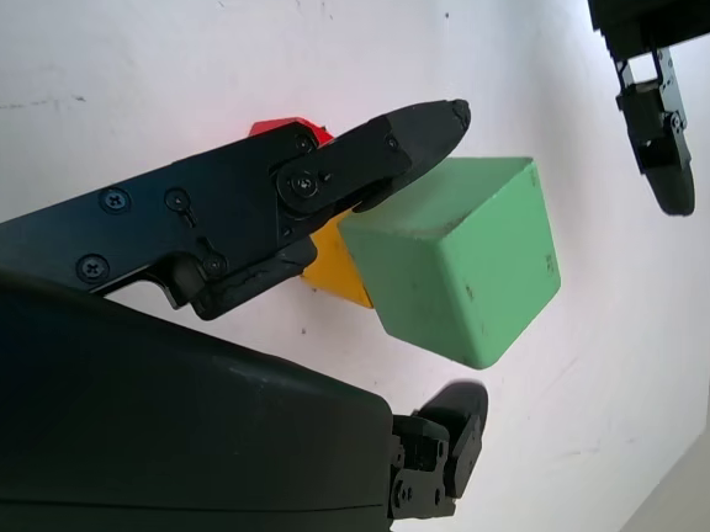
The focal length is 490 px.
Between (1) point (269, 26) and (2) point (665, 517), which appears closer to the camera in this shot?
(1) point (269, 26)

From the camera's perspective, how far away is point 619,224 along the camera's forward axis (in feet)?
1.595

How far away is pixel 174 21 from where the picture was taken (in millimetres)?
210

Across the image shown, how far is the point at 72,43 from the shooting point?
189mm

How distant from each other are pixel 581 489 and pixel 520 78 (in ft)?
1.501

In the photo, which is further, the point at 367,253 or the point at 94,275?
the point at 367,253

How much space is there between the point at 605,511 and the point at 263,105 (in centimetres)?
64.1

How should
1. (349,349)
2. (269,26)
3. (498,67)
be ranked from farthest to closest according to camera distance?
(498,67), (349,349), (269,26)

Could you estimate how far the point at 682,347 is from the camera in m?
0.657

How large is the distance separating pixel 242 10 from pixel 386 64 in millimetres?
89

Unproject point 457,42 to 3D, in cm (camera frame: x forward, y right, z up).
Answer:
(31.1, 6.5, 14.2)

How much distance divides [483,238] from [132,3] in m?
0.175

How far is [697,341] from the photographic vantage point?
688 millimetres

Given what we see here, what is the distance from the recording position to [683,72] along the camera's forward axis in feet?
1.702

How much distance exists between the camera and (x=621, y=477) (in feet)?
2.001

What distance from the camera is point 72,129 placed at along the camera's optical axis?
0.635 ft

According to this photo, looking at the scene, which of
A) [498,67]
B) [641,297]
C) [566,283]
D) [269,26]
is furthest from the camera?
[641,297]

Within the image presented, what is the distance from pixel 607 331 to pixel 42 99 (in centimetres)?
52.3

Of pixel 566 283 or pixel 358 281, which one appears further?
pixel 566 283

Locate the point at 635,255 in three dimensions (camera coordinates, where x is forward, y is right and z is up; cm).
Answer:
(52.0, 30.2, 1.1)

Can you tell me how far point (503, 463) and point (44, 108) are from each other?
1.403 ft

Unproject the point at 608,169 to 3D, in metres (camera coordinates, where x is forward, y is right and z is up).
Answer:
(0.454, 0.237, 0.090)

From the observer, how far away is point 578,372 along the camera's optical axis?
488mm
